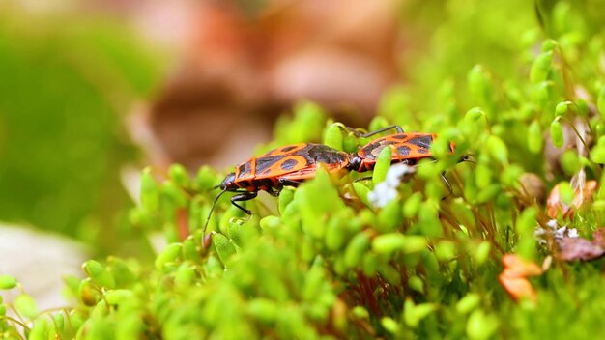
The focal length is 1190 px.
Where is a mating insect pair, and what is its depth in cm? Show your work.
Location: (312, 156)
Opposite edges: (217, 185), (451, 143)
Size in pixels = √((451 - 217)² + (185 - 143)²) = 238 px
Real size ≈ 1.9 cm
Depth = focal length × real size / size in pixels = 1190 × 1.9 / 238 = 9.5 cm
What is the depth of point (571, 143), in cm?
10.1
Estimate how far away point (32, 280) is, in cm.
12.3
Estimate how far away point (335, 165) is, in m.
0.094
